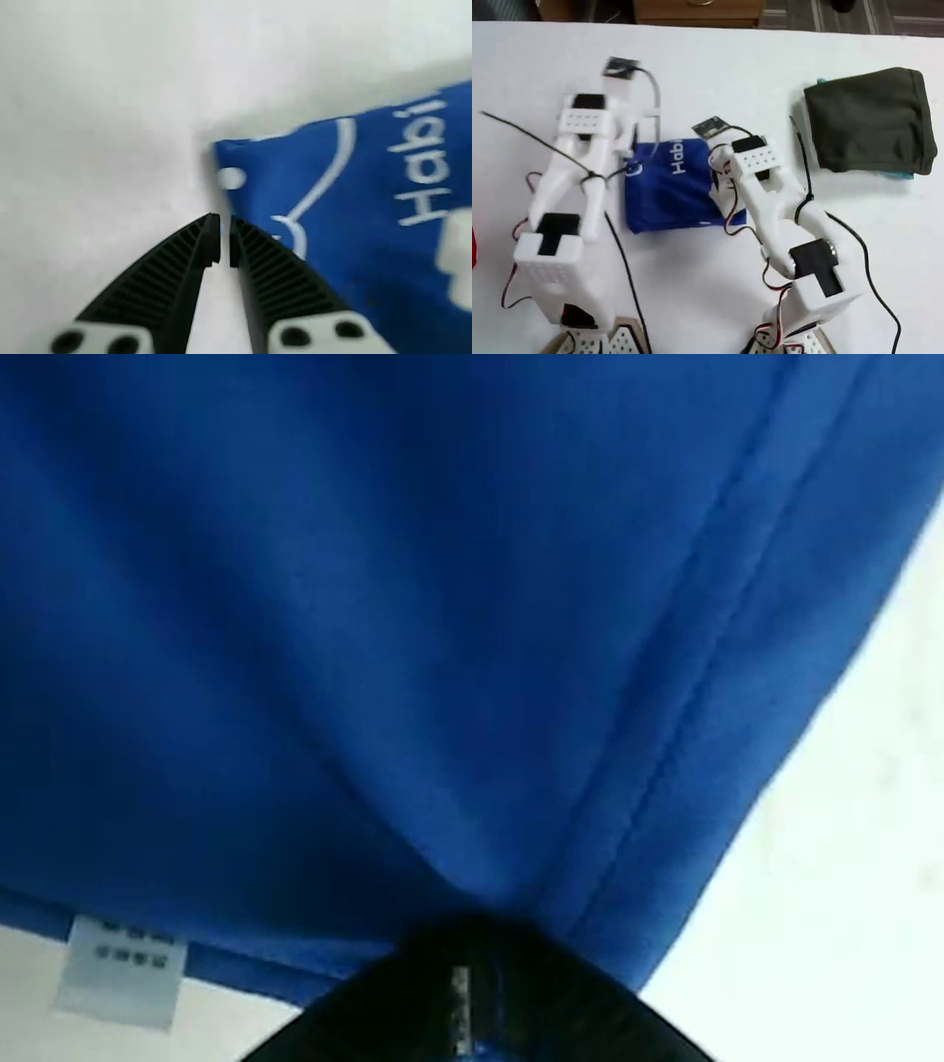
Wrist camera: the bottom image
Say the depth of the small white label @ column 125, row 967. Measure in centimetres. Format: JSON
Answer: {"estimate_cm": 13.1}
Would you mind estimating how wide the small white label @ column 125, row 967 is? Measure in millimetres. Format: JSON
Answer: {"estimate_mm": 16}
